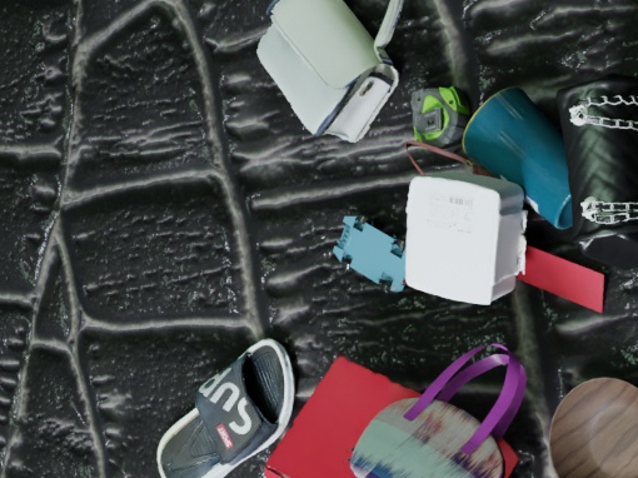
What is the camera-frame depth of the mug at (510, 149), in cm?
104.4
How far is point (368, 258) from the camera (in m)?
1.176
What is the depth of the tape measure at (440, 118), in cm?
113.1
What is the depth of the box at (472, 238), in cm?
105.1
